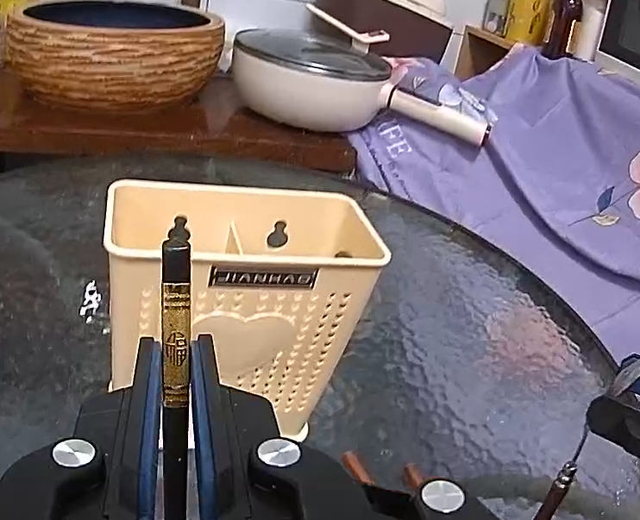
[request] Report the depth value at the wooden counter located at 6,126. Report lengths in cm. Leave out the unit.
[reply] 65
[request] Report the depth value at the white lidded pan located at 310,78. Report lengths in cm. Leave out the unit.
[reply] 78
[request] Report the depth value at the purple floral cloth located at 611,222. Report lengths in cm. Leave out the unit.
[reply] 82
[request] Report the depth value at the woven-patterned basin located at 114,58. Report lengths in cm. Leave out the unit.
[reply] 68
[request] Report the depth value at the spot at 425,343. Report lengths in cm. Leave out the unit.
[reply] 48
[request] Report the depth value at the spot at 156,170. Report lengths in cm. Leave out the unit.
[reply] 65
